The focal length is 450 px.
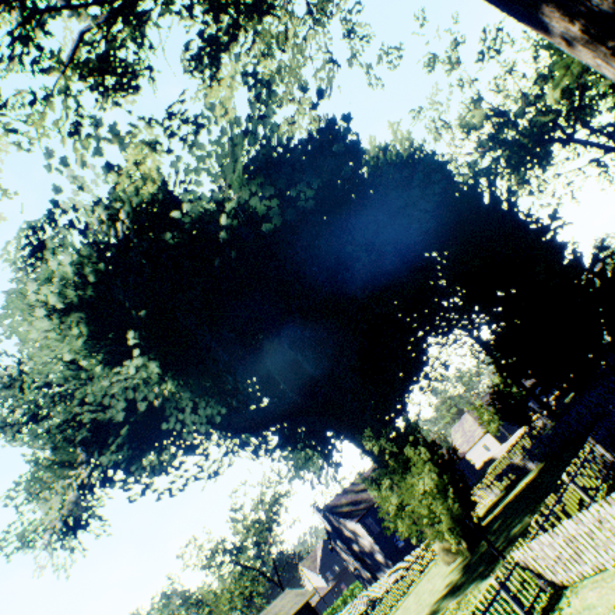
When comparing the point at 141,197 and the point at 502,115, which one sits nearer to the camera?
the point at 141,197

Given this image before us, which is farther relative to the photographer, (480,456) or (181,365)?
(480,456)

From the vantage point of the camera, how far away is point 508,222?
1142 inches

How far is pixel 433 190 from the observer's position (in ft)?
103

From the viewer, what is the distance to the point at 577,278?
90.2ft

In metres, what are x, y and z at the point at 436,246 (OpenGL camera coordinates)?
(9.24, 4.35, -31.45)

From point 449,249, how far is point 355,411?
42.9 feet

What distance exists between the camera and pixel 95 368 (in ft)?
74.0

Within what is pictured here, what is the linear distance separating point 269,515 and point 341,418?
42.7 metres

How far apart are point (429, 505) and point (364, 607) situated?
37654 mm

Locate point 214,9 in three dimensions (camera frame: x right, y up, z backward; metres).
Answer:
(-1.06, 3.44, -5.20)

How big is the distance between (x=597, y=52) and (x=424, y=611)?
2642 cm

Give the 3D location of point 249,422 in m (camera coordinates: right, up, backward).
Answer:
(-3.74, -7.51, -29.42)

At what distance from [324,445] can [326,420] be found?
7.29 metres

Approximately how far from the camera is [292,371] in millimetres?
26996

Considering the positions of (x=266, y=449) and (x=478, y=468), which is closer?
(x=266, y=449)

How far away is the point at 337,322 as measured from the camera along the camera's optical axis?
25.8 meters

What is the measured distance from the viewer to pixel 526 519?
71.8 ft

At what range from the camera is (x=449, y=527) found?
17.4m

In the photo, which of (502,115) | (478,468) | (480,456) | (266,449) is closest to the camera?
(266,449)

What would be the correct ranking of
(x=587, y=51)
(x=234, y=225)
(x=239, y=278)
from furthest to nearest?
(x=239, y=278), (x=234, y=225), (x=587, y=51)

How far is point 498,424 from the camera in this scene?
208 feet

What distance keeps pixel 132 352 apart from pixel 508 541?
20226 millimetres
